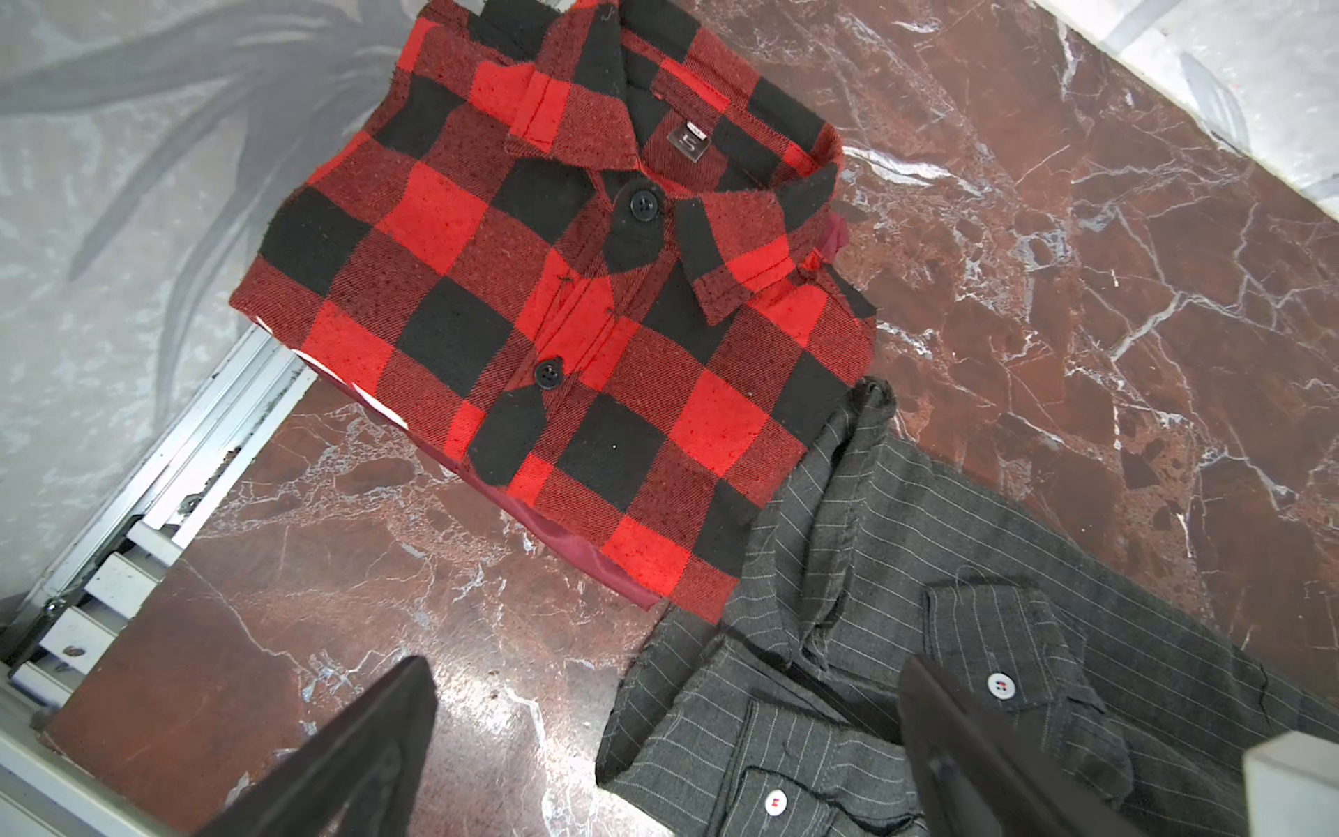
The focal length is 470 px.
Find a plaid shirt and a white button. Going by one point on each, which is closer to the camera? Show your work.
Plaid shirt: pixel (546, 266), depth ≈ 21.0 cm
White button: pixel (1001, 684), depth ≈ 24.9 cm
Compare the depths: 21.0 < 24.9
Closer: plaid shirt
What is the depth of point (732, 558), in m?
0.227
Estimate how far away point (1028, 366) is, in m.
0.316
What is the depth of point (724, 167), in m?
0.242
